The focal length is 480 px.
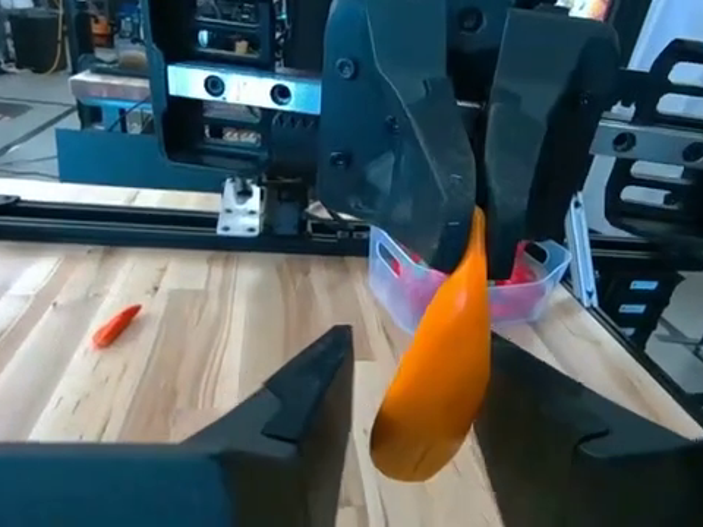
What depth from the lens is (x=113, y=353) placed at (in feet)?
1.326

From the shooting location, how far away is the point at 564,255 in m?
0.521

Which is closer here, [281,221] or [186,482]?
[186,482]

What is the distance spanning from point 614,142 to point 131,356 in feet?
1.279

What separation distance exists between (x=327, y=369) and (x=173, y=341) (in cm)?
38.2

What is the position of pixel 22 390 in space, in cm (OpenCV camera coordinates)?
(-24.4, 9.4, 35.8)

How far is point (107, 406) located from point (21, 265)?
0.802 feet

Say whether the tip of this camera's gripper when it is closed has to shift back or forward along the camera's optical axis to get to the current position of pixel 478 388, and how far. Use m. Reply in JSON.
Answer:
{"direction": "back", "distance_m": 0.022}

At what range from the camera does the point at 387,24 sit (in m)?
0.113

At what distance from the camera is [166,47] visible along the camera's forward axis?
0.144m

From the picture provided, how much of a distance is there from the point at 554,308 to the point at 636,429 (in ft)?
1.773

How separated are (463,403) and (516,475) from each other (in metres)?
0.015

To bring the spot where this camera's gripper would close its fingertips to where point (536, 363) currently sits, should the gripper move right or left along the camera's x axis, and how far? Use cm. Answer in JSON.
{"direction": "right", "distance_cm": 1.8}

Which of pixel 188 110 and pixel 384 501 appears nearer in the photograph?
pixel 188 110

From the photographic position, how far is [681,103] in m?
0.141

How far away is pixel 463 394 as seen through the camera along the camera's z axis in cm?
8.6

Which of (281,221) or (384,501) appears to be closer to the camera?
(384,501)

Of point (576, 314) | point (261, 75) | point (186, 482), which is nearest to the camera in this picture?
point (186, 482)

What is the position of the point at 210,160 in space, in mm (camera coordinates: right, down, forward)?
(-48, -35, 162)

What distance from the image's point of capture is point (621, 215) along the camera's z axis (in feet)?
0.500

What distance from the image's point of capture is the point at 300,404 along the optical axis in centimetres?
6.8

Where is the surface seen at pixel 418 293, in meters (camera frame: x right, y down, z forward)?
(0.065, 0.029, 0.462)

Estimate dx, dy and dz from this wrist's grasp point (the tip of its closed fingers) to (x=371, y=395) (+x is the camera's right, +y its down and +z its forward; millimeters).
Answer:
(2, 90, 285)

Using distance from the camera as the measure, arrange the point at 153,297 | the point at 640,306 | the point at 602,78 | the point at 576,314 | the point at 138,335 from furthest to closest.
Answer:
the point at 640,306 > the point at 576,314 > the point at 153,297 > the point at 138,335 > the point at 602,78

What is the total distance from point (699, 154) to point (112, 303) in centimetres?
47.3

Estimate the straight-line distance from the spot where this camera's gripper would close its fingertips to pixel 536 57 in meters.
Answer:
0.076

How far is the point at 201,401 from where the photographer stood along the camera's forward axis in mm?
367
